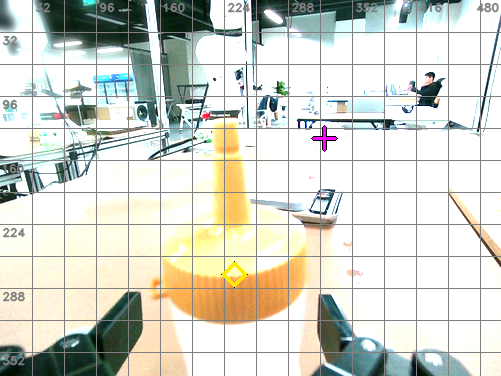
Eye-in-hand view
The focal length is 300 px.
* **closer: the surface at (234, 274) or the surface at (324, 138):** surface at (234, 274)
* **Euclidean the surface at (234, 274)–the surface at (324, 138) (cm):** 134.3
